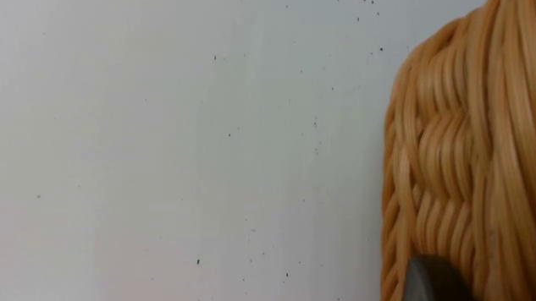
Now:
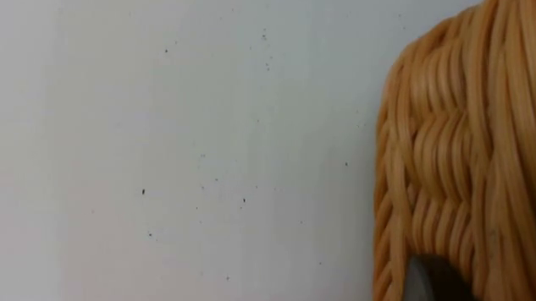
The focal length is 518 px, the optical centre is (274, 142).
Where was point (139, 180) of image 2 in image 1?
[196, 251]
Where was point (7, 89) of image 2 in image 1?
[92, 164]
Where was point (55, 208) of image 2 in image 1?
[121, 274]
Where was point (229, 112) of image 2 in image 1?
[281, 191]
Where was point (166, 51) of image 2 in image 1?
[230, 134]
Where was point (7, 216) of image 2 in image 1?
[79, 279]
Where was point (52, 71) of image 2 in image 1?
[132, 149]
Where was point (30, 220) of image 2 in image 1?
[99, 284]
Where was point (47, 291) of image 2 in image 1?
out of view
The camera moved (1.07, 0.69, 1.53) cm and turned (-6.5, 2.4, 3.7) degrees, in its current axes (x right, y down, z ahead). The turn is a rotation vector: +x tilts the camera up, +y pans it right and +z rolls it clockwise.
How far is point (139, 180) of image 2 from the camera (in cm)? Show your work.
Match in image 1: (196, 251)
Lens distortion: small
Corrected for the turn = (196, 251) rotated by (6.5, -2.4, -3.7) degrees = (180, 197)
Disparity in x = 180 - 139 = 41 px
Pixels from centre = 180 - 274 = -94 px
Depth = (focal length * move right - pixels from centre * move ahead) / disparity = (518 * 1.07 - (-94) * 1.53) / 41 = (554.26 - (-143.82)) / 41 = 698.08 / 41 = 17.0 cm
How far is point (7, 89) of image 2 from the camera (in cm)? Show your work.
Match in image 1: (92, 164)
Lens distortion: small
Corrected for the turn = (92, 164) rotated by (6.5, -2.4, -3.7) degrees = (67, 118)
Disparity in x = 67 - 7 = 60 px
Pixels from centre = 67 - 274 = -207 px
Depth = (focal length * move right - pixels from centre * move ahead) / disparity = (518 * 1.07 - (-207) * 1.53) / 60 = (554.26 - (-316.71)) / 60 = 870.97 / 60 = 14.5 cm
